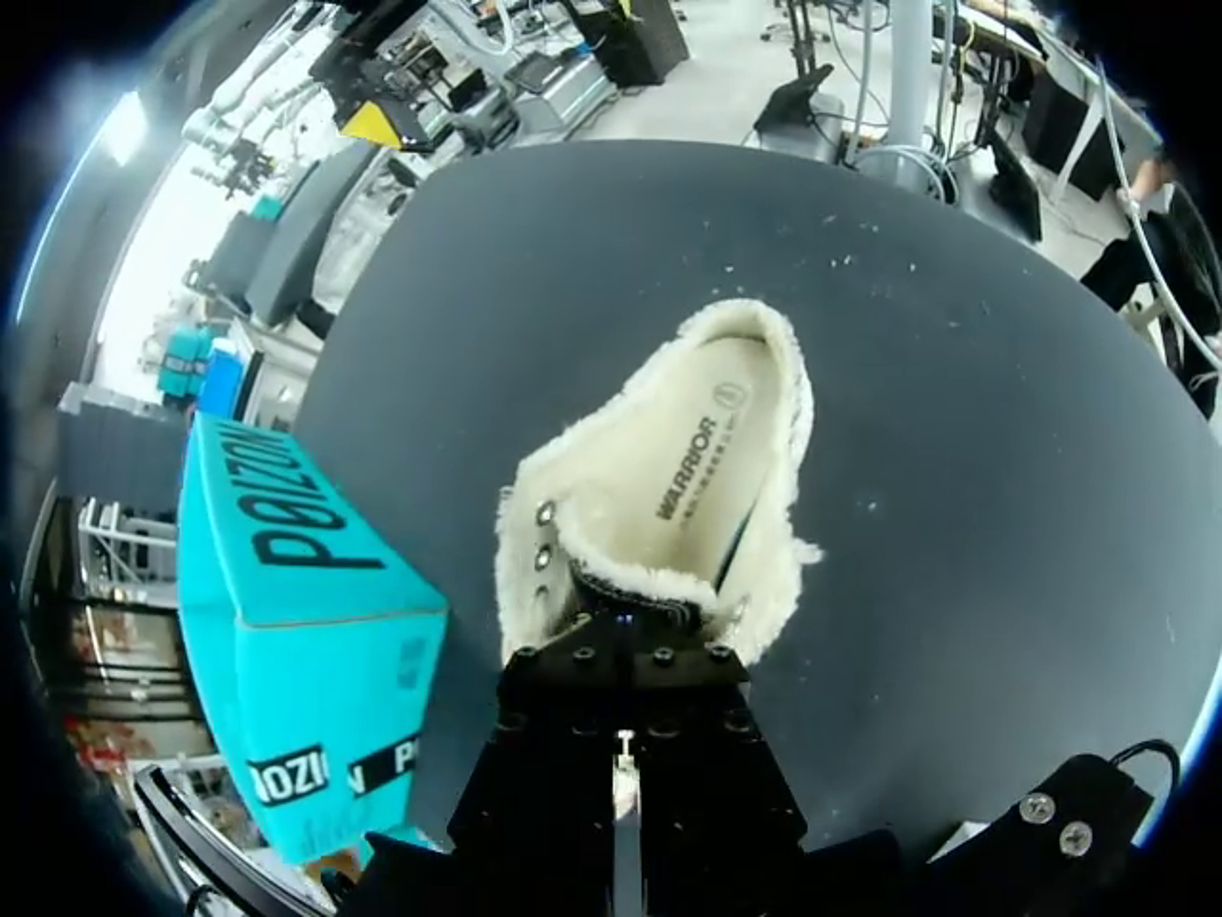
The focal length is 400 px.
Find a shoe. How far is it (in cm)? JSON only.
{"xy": [655, 505], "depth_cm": 17.5}
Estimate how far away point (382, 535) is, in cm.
29.2
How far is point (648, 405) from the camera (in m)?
0.169
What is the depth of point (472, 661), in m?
0.240
